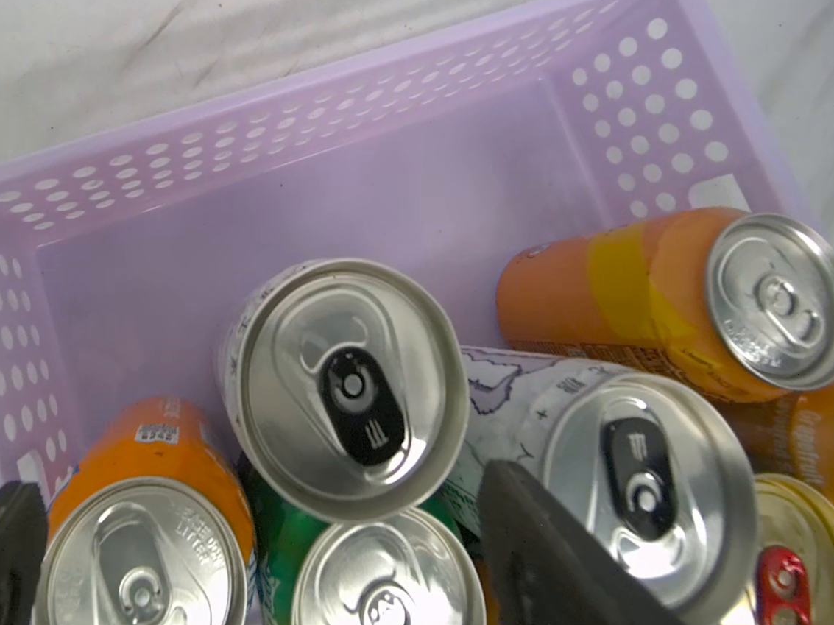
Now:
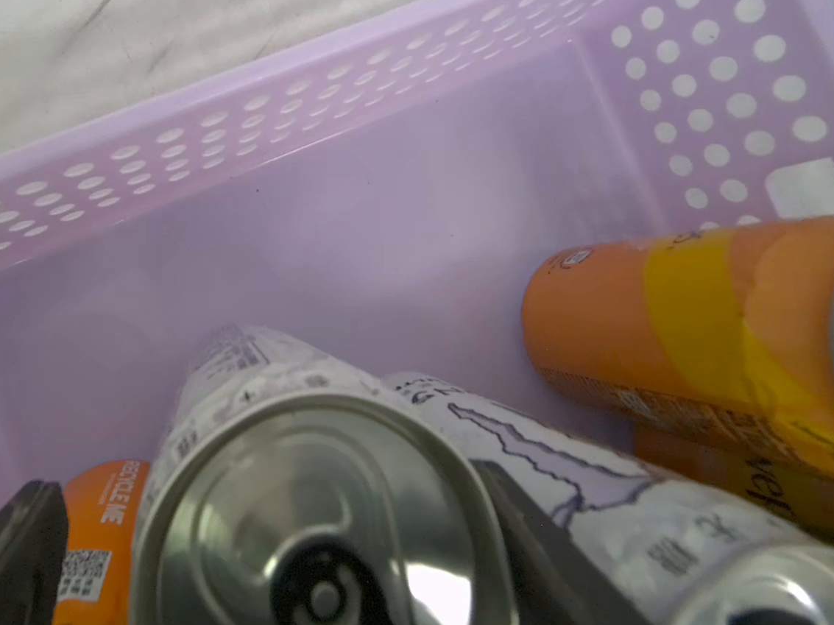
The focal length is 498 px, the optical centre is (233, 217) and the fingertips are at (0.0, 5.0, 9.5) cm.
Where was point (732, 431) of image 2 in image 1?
[644, 365]
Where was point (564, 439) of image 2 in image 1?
[515, 352]
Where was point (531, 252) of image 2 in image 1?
[505, 248]
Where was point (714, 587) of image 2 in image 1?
[593, 394]
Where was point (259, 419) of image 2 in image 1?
[311, 276]
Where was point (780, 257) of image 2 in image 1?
[675, 232]
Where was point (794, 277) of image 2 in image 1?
[683, 244]
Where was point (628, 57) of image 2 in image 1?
[584, 93]
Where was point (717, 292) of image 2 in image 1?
[633, 260]
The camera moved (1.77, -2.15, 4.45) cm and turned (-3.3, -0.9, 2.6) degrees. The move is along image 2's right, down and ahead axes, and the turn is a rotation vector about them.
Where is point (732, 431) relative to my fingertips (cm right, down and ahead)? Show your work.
Match in image 1: (644, 365)
Lens distortion: small
Corrected for the turn = (644, 365) rotated by (3.3, 0.9, -2.6) degrees = (657, 317)
Parallax in y = 317 - 431 = -114 px
Pixels from centre = 317 - 217 = 100 px
Depth = (focal length * move down - pixels from centre * move ahead) / parallax = (498 * (-2.15) - 100 * 4.45) / (-114) = (-1070.7 - 445) / (-114) = -1515.7 / (-114) = 13.3 cm
Right of the camera ~ 13.4 cm
Down from the camera ~ 5.4 cm
From the fingertips = (right, down, depth) - fingertips = (13.4, 5.4, 13.3) - (0.0, 5.0, 9.5) = (13.4, 0.4, 3.8) cm
Would the fingertips close on that exact spot? no
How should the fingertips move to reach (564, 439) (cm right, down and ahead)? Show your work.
Match in image 1: (515, 352)
Lens distortion: small
Corrected for the turn = (515, 352) rotated by (3.3, 0.9, -2.6) degrees = (527, 310)
Parallax in y = 310 - 439 = -129 px
Pixels from centre = 310 - 217 = 93 px
Depth = (focal length * move down - pixels from centre * move ahead) / parallax = (498 * (-2.15) - 93 * 4.45) / (-129) = (-1070.7 - 413.85) / (-129) = -1484.55 / (-129) = 11.5 cm
Right of the camera ~ 7.6 cm
Down from the camera ~ 4.8 cm
From the fingertips = (right, down, depth) - fingertips = (7.6, 4.8, 11.5) - (0.0, 5.0, 9.5) = (7.6, -0.2, 2.0) cm
Would the fingertips close on that exact spot? no
